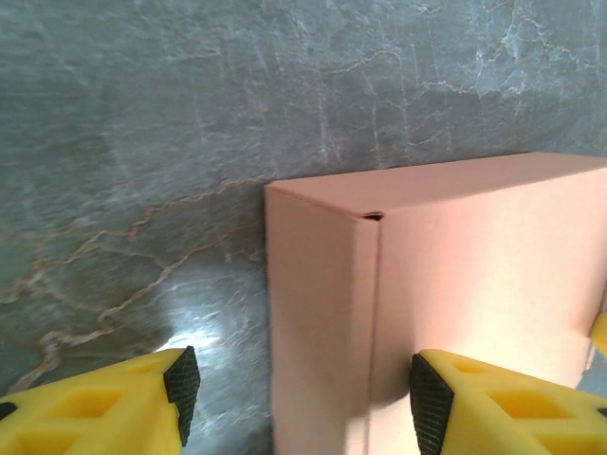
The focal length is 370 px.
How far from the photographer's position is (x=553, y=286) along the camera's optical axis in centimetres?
13.2

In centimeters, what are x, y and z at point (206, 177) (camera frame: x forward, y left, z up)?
(9.7, 2.4, 1.3)

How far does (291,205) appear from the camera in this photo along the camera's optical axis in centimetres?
9.3

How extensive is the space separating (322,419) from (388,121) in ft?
0.308

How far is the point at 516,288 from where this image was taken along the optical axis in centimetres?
11.7

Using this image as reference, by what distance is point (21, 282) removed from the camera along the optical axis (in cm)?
8.0

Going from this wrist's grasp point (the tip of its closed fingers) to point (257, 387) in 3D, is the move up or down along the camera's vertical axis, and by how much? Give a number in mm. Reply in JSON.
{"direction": "down", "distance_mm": 18}

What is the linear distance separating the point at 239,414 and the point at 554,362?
12.9cm

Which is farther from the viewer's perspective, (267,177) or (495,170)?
(495,170)

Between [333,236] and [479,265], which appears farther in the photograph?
[479,265]

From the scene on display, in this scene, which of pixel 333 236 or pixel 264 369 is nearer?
pixel 333 236

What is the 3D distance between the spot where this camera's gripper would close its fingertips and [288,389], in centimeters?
2.5

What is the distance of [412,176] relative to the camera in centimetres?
11.5

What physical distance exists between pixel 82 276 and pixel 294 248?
1.99 inches

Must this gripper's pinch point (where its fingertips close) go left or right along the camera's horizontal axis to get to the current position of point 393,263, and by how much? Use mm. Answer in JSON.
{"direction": "right", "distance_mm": 19}

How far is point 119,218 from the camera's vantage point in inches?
3.46

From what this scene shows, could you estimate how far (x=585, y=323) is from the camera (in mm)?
160

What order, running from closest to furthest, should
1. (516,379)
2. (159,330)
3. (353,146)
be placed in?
(516,379)
(159,330)
(353,146)

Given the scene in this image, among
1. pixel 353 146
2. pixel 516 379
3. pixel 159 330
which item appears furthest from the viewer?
pixel 353 146

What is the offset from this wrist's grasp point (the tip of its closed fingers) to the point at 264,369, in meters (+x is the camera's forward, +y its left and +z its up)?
(0.029, 0.013, -0.012)

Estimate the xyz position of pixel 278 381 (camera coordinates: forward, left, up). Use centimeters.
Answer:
(11.9, 0.7, -4.9)

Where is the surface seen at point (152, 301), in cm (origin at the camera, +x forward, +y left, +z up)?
(9.7, 3.8, -1.9)

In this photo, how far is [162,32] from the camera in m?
0.083

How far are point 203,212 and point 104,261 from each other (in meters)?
0.026

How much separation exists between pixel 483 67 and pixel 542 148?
6.7cm

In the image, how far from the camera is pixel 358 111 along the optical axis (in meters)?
0.118

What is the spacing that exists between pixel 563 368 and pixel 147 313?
173 mm
